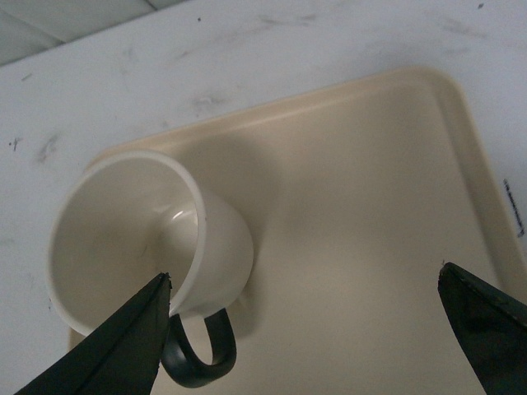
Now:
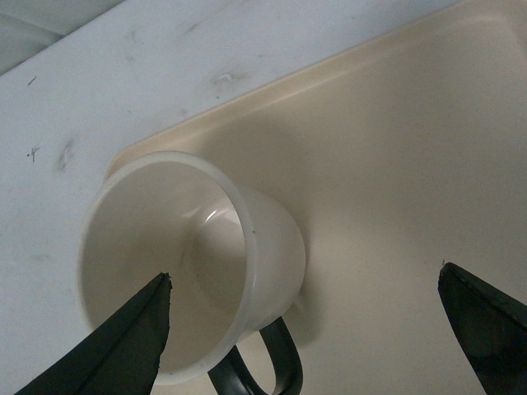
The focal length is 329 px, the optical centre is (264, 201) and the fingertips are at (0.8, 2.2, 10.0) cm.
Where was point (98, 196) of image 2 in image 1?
[77, 182]
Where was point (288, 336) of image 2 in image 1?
[228, 325]
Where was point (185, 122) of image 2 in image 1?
[165, 132]
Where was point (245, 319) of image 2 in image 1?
[187, 297]
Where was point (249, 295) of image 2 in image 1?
[192, 276]
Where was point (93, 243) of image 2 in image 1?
[67, 224]
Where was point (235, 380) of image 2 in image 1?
[176, 347]
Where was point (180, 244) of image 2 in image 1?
[145, 237]
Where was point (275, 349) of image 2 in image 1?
[215, 334]
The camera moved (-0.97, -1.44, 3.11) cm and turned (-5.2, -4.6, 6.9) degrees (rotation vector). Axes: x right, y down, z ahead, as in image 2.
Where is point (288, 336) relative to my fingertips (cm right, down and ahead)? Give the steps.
Same point in image 1: (228, 325)
Lens distortion: small
With the camera's turn undone = (228, 325) rotated by (5.2, 4.6, -6.9) degrees = (268, 293)
Shift in y = 293 - 336 = -43 px
Pixels from centre = 293 - 201 = 92 px
Depth = (focal length · move down - pixels from centre · move ahead) / shift = (329 · (-1.44) - 92 · 3.11) / (-43) = (-473.76 - 286.12) / (-43) = -759.88 / (-43) = 17.7 cm
Right of the camera = (x - centre x) · depth / focal length = (288 - 264) · 17.7 / 329 = 1.3 cm
Down from the camera = (y - centre y) · depth / focal length = (336 - 201) · 17.7 / 329 = 7.3 cm
From the fingertips = (right, down, depth) - fingertips = (1.3, 7.3, 17.7) - (0.8, 2.2, 10.0) = (0.5, 5.1, 7.7) cm
Between the fingers? no
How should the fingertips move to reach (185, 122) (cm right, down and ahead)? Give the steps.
Same point in image 1: (165, 132)
Lens distortion: small
With the camera's turn undone = (165, 132) rotated by (5.2, 4.6, -6.9) degrees = (182, 113)
Shift in y = 113 - 122 = -9 px, too small to triangulate
Depth by eye ≈ 23.8 cm
Right of the camera = (x - centre x) · depth / focal length = (185 - 264) · 23.8 / 329 = -5.7 cm
Down from the camera = (y - centre y) · depth / focal length = (122 - 201) · 23.8 / 329 = -5.7 cm
From the fingertips = (right, down, depth) - fingertips = (-5.7, -5.7, 23.8) - (0.8, 2.2, 10.0) = (-6.5, -7.9, 13.8) cm
Between the fingers? no
